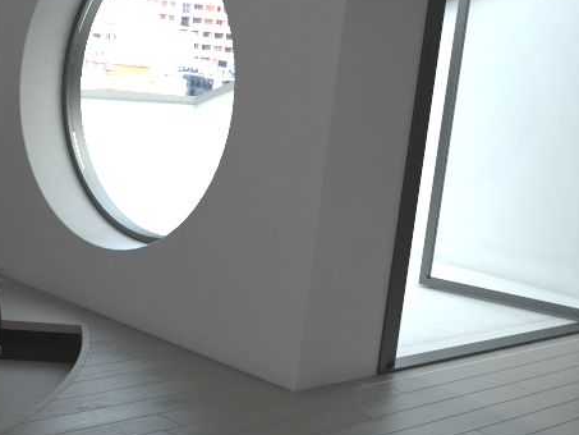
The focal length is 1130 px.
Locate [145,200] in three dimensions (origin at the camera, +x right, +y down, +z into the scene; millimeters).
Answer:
(-3072, -368, 23957)

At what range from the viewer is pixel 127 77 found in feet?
110

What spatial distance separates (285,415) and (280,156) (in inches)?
38.9

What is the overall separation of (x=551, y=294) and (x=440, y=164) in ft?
70.7

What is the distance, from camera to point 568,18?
27.3 m

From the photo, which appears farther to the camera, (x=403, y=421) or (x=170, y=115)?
(x=170, y=115)

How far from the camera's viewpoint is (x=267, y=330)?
4461mm

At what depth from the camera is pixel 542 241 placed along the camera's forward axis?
2760cm

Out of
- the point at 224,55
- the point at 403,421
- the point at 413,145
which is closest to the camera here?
the point at 403,421

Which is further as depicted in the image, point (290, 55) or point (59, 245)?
point (59, 245)

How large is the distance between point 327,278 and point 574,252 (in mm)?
23984

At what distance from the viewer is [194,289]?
472 centimetres

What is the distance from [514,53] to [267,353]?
24.2 meters

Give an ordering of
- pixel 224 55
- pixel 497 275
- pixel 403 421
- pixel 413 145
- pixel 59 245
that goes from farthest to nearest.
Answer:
pixel 224 55
pixel 497 275
pixel 59 245
pixel 413 145
pixel 403 421

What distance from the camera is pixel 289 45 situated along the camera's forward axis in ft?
14.3

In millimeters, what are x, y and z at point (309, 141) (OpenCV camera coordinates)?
(76, -288, 4291)

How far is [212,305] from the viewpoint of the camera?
4656mm

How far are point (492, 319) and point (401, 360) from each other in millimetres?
1283

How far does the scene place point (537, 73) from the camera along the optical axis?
2749cm

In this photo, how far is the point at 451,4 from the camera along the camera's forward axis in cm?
756

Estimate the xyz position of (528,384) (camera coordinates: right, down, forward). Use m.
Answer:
(1.01, 0.71, 4.95)

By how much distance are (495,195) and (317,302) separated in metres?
23.9
